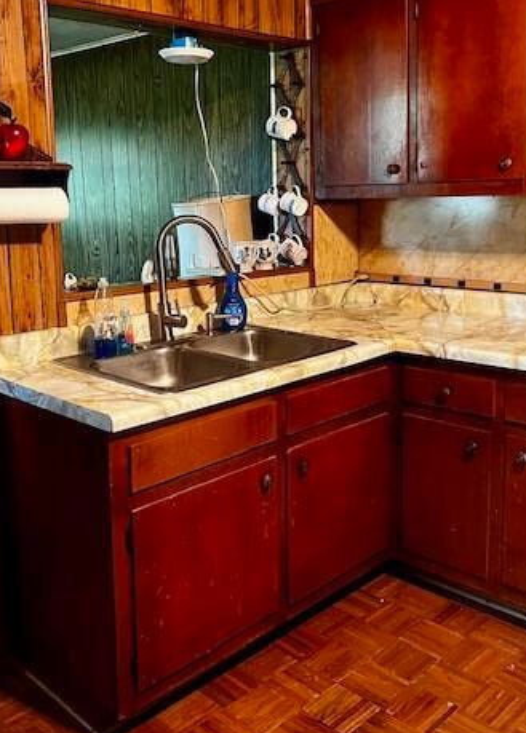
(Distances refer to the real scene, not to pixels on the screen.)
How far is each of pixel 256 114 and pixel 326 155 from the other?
35cm

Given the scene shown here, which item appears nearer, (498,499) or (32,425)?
(32,425)

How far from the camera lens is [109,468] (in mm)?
1799

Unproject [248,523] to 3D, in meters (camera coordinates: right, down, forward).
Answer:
(-0.04, 0.43, 2.17)

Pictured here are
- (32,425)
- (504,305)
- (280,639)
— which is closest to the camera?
(32,425)

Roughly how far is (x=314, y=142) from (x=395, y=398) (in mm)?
1072

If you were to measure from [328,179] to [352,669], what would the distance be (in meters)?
1.73

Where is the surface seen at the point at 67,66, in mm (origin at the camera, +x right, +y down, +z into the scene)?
(-636, -980, 2448)

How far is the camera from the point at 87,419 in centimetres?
181

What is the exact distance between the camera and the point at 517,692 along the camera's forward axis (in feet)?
7.12

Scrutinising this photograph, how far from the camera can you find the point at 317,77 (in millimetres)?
2932

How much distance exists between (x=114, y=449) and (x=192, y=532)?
36 cm

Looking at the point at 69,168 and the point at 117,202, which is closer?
the point at 69,168

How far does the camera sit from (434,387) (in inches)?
98.9

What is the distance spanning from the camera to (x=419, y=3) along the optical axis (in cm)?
259

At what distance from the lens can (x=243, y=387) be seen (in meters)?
2.04

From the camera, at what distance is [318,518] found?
242 cm

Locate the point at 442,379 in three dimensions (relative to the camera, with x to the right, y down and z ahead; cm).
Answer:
(56, 4, 248)

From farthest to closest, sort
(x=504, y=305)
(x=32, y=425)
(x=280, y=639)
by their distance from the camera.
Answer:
(x=504, y=305), (x=280, y=639), (x=32, y=425)

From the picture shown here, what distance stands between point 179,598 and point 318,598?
0.63 meters

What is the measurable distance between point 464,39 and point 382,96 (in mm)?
343

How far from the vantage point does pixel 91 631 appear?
1963 millimetres

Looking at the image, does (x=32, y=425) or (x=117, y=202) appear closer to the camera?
(x=32, y=425)
